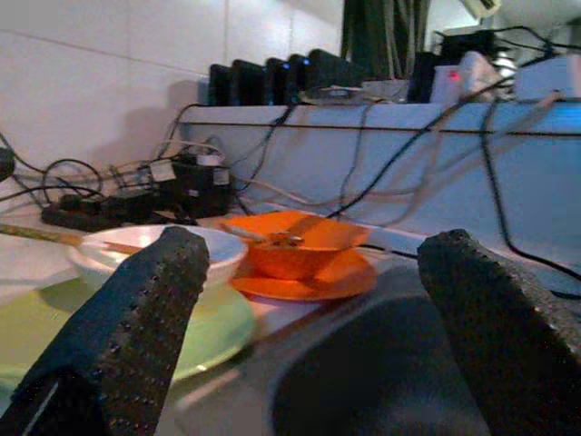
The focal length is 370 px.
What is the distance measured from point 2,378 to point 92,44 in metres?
0.726

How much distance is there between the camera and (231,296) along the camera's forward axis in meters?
0.386

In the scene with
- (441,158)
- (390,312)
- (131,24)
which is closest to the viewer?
(390,312)

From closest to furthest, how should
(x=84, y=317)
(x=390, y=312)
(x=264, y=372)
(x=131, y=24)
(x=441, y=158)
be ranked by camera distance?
(x=84, y=317), (x=264, y=372), (x=390, y=312), (x=441, y=158), (x=131, y=24)

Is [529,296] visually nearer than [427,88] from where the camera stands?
Yes

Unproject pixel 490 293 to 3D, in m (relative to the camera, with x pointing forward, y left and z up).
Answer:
(0.074, -0.041, -0.016)

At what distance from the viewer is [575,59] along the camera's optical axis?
0.403 meters

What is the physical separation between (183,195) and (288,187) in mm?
223

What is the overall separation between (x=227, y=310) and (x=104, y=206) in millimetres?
389

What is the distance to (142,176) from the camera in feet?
2.852

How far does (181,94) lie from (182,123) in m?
0.075

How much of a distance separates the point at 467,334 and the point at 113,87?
2.934ft

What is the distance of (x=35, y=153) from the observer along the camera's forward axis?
28.04 inches

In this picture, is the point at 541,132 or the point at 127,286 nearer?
the point at 127,286

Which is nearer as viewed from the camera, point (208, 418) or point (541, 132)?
point (208, 418)

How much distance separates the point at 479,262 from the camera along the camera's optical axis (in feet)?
0.256

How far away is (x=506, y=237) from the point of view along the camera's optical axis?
1.441ft

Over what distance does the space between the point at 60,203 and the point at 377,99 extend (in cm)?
59.1

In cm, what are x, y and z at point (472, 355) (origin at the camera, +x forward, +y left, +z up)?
(8.0, -4.0, -3.1)

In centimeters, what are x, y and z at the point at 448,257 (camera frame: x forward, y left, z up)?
(8.9, -3.9, -1.1)

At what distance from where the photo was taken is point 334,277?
47.7 cm

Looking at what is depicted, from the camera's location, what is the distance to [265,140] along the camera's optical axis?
758 millimetres

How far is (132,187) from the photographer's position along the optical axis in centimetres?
84.7
